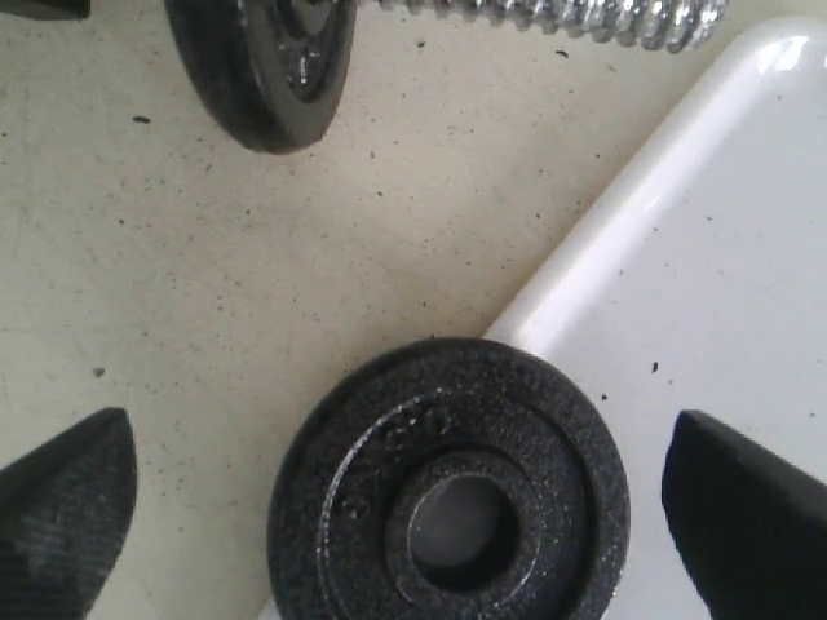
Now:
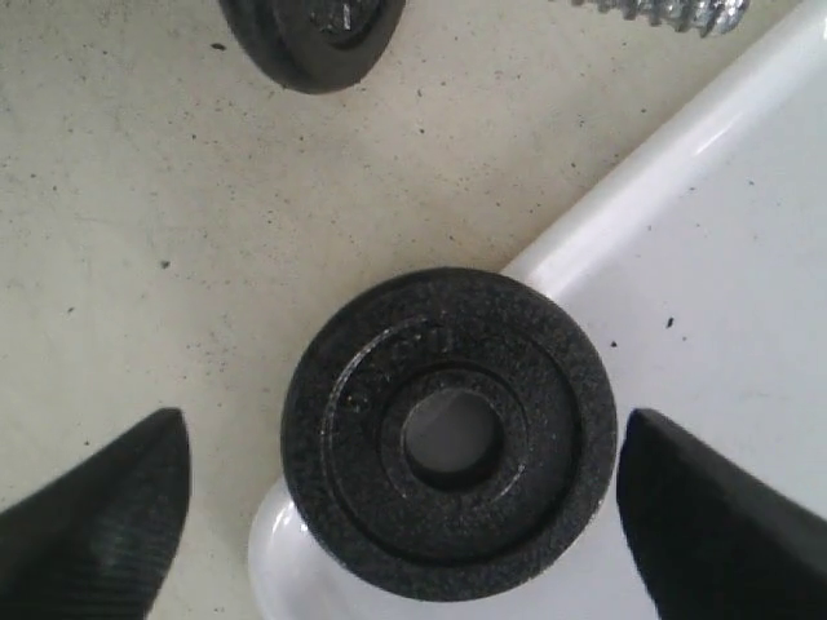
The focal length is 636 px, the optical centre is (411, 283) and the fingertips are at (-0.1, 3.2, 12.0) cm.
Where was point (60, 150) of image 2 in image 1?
out of view
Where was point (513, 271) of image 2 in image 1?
[498, 333]
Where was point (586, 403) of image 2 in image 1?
[595, 468]
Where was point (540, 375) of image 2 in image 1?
[544, 444]
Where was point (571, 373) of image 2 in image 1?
[578, 438]
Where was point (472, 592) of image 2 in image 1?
out of view
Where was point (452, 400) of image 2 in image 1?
[453, 485]
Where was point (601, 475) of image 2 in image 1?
[619, 543]
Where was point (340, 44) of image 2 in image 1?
[302, 98]
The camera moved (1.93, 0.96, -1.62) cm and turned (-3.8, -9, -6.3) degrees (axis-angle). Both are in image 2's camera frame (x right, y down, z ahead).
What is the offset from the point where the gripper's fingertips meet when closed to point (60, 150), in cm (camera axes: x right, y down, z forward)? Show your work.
In image 1: out of view, so can't triangulate
Depth by eye ~ 19.4 cm
Right of the camera = (x - centre x) * depth / focal length = (60 - 411) * 19.4 / 636 = -10.7 cm
Down from the camera = (y - centre y) * depth / focal length = (150 - 283) * 19.4 / 636 = -4.1 cm
From the fingertips = (right, down, depth) - fingertips = (-10.7, -4.1, 19.4) - (-0.1, 3.2, 12.0) = (-10.6, -7.3, 7.4) cm
Would the fingertips close on that exact spot? no
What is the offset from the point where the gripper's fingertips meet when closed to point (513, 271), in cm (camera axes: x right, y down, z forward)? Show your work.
In image 1: (498, 333)
Lens distortion: small
Without the rotation = (498, 333) rotated by (3.8, 9, 6.3) degrees = (598, 307)
Shift in x = 598 - 513 = 85 px
Pixels from centre = 598 - 411 = 187 px
Depth = (focal length * move right - pixels from centre * move ahead) / shift = (636 * 1.93 - 187 * (-1.62)) / 85 = (1227.48 - (-302.94)) / 85 = 1530.42 / 85 = 18.0 cm
Right of the camera = (x - centre x) * depth / focal length = (513 - 411) * 18.0 / 636 = 2.9 cm
Down from the camera = (y - centre y) * depth / focal length = (271 - 283) * 18.0 / 636 = -0.3 cm
From the fingertips = (right, down, depth) - fingertips = (2.9, -0.3, 18.0) - (-0.1, 3.2, 12.0) = (3.0, -3.5, 6.0) cm
Would the fingertips close on that exact spot? no
